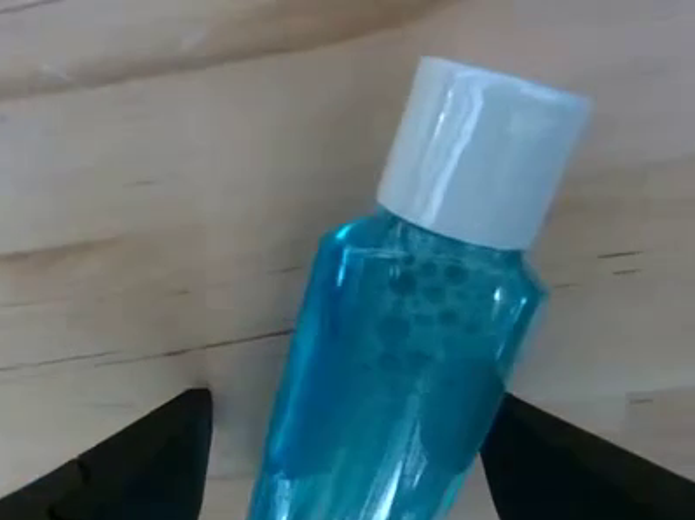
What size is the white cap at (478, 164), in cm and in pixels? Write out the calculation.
Actual span ~ 2.2 cm
Endpoints: (454, 238), (508, 75)
Span in pixels = sqrt((508 - 454)**2 + (238 - 75)**2) = 172 px
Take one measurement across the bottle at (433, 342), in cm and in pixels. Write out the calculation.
Actual span ~ 3.2 cm
Endpoints: (304, 304), (510, 365)
Span in pixels = sqrt((510 - 304)**2 + (365 - 304)**2) = 215 px
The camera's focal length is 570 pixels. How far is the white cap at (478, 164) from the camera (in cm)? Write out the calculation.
Depth = focal length * actual span / span in pixels = 570 * 2.2 / 172 = 7.3 cm
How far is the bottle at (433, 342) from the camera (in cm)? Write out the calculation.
Depth = focal length * actual span / span in pixels = 570 * 3.2 / 215 = 8.5 cm
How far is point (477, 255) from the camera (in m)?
0.08
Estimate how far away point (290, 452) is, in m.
0.09
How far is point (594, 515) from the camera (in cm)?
7.0
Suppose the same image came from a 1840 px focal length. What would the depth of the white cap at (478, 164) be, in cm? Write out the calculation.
Depth = focal length * actual span / span in pixels = 1840 * 2.2 / 172 = 23.5 cm
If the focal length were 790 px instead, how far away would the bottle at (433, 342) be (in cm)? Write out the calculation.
Depth = focal length * actual span / span in pixels = 790 * 3.2 / 215 = 11.8 cm
